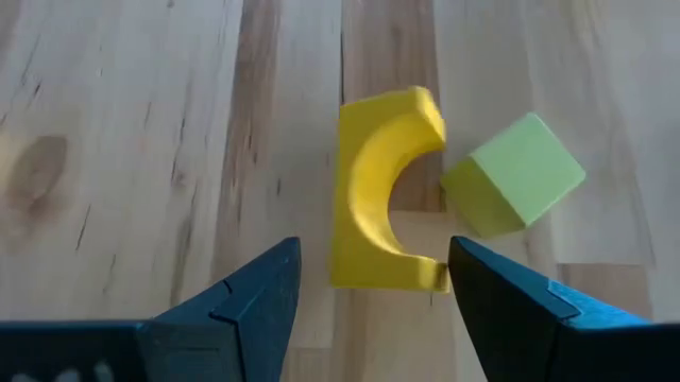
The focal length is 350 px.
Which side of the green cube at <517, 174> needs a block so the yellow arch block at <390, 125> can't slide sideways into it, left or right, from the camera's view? Left
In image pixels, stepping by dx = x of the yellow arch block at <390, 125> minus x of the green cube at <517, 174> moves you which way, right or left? Left
